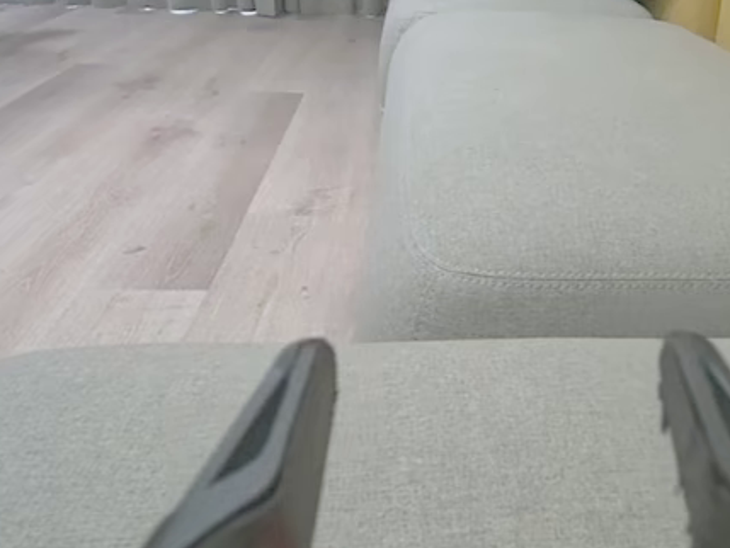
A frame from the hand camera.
Quick one: depth of point (254, 198) (centimeters)? No need to be exact. Return JSON.
Answer: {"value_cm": 167}
distance camera point (610, 223)
Answer in centimeters. No need to be exact. Return JSON.
Answer: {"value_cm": 61}
Tell me the distance from the camera to point (535, 468). Answer in centimeters. No need to be exact. Return JSON.
Answer: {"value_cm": 32}
Calculate the distance from point (645, 19) to point (254, 198). Answer in centimeters. No need to be exact. Return JSON.
Answer: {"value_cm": 81}
What is the depth value of point (256, 16) (centimeters)? No need to be exact. Return JSON.
Answer: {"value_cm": 358}
